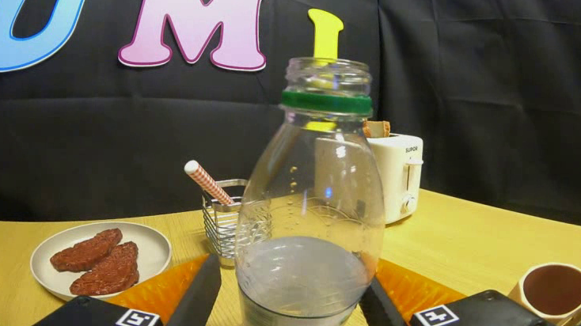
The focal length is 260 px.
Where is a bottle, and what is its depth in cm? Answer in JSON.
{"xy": [311, 210], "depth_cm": 8.3}
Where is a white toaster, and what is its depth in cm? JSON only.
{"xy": [399, 147], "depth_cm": 37.3}
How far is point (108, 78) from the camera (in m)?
0.368
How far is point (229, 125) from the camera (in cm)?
54.4
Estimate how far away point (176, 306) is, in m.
0.081
